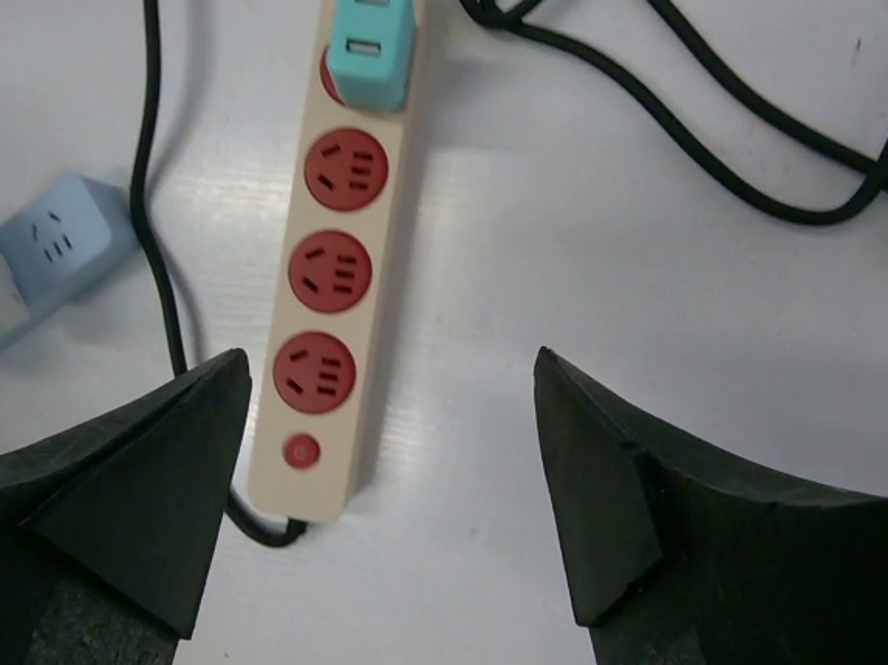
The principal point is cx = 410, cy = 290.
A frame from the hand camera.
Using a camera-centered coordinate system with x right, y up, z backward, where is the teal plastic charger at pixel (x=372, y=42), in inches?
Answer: (-0.5, 3.5, -8.4)
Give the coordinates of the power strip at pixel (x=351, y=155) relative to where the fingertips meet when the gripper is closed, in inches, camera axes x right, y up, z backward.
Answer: (-0.8, 3.0, -4.4)
